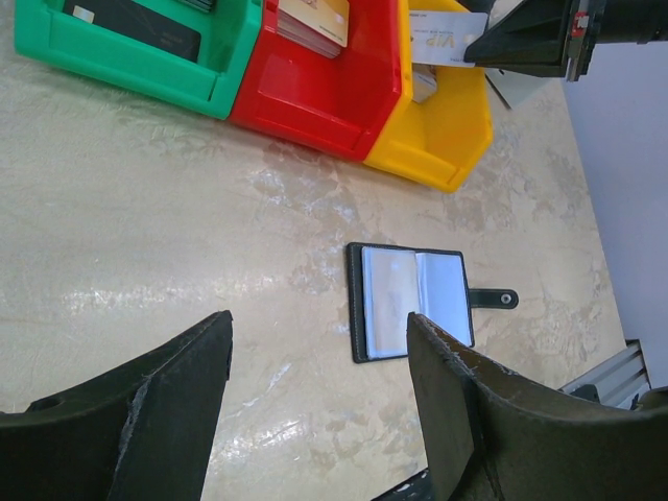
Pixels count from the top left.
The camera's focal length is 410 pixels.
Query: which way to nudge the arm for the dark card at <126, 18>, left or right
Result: Left
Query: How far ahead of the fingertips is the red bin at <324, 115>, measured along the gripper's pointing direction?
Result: Around 208mm
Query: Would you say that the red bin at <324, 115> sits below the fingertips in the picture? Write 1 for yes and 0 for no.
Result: 0
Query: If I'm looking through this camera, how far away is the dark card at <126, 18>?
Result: Around 277mm
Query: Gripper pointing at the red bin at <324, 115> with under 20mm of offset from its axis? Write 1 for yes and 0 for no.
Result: 0
